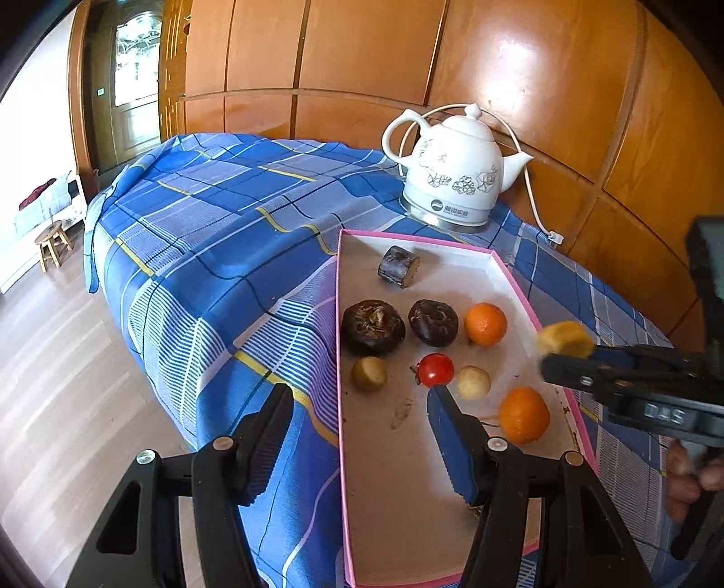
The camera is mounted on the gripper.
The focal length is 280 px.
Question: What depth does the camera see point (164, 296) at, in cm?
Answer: 21.1

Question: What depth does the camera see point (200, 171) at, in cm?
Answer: 46.2

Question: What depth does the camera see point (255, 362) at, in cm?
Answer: 19.2

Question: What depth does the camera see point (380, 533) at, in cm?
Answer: 12.4

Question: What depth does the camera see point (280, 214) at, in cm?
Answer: 33.1

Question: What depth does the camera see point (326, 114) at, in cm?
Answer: 57.4

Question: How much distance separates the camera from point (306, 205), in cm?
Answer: 35.8

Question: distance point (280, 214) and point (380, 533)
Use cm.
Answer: 34.8

